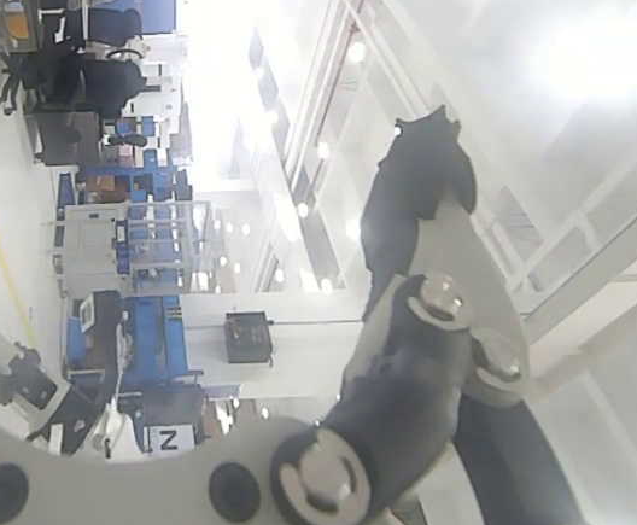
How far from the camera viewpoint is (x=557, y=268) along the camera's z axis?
5763 mm

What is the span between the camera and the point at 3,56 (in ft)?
10.863

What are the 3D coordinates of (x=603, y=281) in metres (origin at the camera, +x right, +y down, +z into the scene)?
(1.968, 0.001, 5.159)

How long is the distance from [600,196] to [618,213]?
0.509ft

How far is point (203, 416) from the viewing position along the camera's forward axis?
7.193m

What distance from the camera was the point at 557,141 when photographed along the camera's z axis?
197.45 inches

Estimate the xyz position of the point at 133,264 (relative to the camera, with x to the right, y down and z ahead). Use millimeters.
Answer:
(-2140, 70, 6237)

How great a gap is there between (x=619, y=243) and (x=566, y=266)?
784 millimetres

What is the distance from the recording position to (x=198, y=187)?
679.8 cm

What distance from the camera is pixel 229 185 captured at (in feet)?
22.575

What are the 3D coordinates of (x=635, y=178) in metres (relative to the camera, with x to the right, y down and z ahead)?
(2.069, -0.706, 4.672)

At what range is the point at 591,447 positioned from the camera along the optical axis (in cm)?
629.5

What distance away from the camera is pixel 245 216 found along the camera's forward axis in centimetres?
718.4

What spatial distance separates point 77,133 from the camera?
449.9 centimetres
